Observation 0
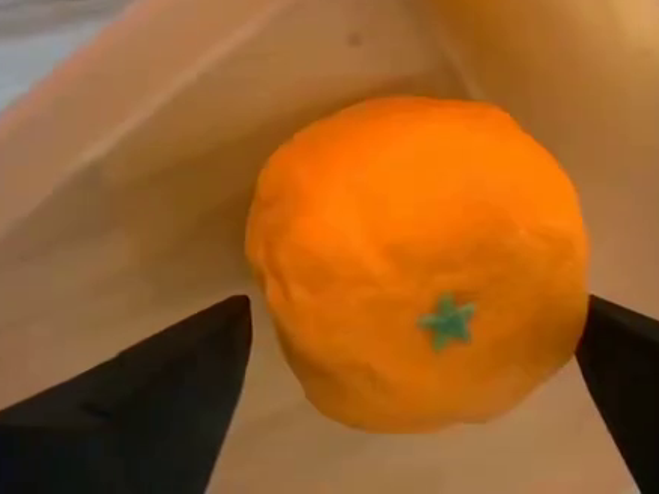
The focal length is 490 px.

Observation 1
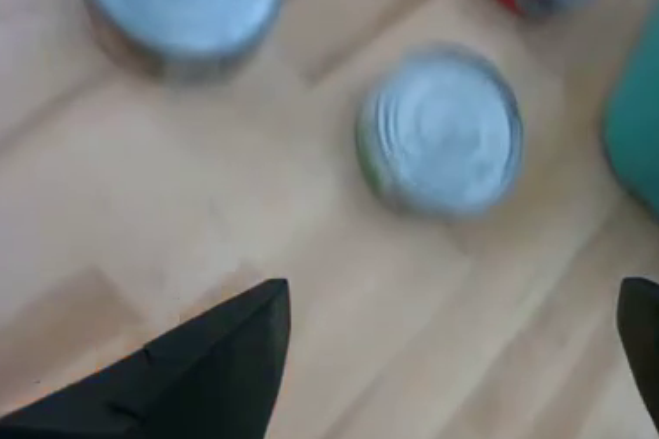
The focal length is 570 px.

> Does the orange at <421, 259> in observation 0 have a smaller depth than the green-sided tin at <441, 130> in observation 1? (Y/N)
Y
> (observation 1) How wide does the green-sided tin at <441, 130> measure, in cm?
8.9 centimeters
